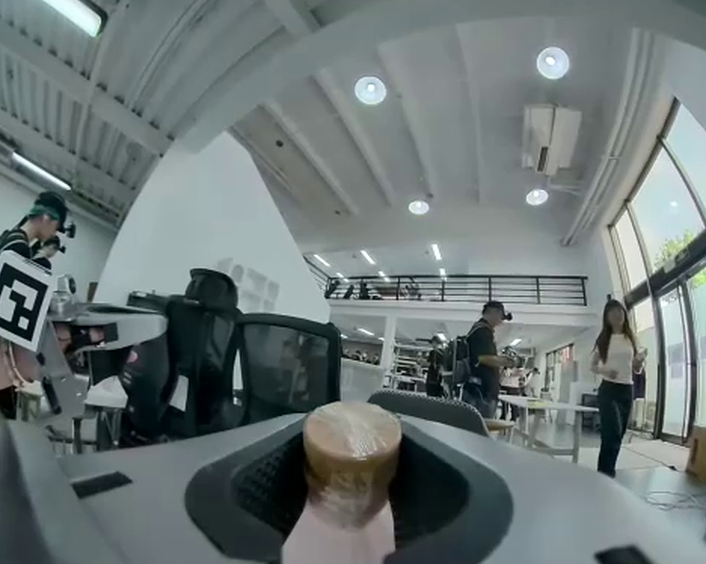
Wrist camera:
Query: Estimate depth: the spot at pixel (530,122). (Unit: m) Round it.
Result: 3.1 meters or so.
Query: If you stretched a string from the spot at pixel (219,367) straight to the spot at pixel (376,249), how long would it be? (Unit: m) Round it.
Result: Looks like 6.2 meters.
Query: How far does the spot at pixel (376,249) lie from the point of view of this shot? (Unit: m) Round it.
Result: 6.8 meters.
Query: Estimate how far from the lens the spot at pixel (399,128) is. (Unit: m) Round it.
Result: The depth is 4.7 meters.
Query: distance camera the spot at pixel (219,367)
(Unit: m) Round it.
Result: The spot at pixel (219,367) sits about 0.9 meters away.
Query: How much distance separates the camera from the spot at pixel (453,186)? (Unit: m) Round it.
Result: That's 5.7 meters.
